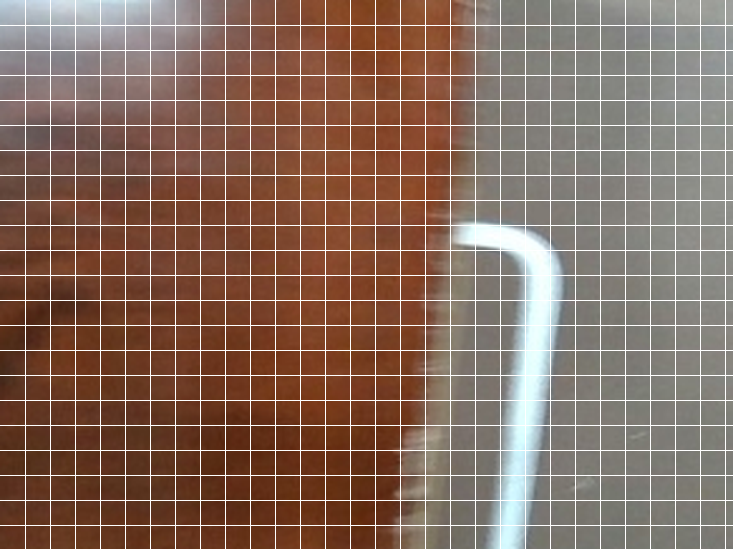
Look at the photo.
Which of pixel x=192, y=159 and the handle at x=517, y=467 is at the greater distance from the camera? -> The handle at x=517, y=467
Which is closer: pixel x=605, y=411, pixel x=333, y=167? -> Pixel x=333, y=167
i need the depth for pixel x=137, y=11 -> 9.7 in
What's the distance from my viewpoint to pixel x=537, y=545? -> 19.2 in
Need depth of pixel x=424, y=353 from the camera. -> 10.1 in
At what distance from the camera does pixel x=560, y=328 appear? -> 18.4 in
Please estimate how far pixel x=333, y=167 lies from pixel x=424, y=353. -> 2.1 in
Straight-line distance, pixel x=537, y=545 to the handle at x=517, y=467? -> 1.7 in
